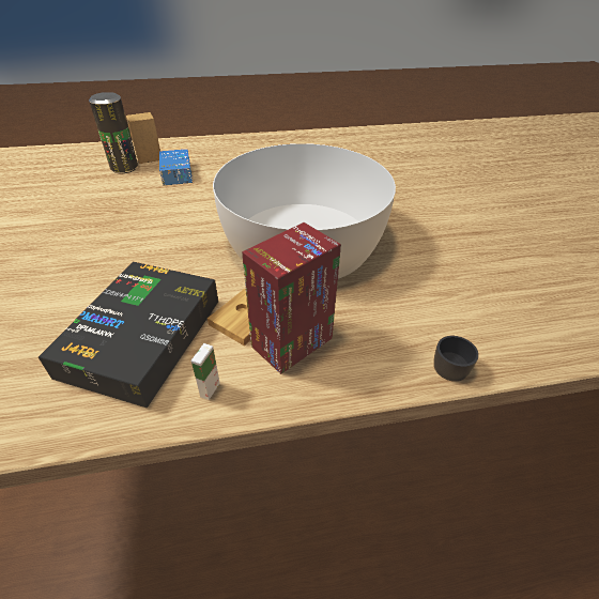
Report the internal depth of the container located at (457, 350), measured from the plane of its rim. 24 millimeters
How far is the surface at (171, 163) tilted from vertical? 90°
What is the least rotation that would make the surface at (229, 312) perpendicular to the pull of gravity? 0°
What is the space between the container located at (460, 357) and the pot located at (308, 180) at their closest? 154 millimeters
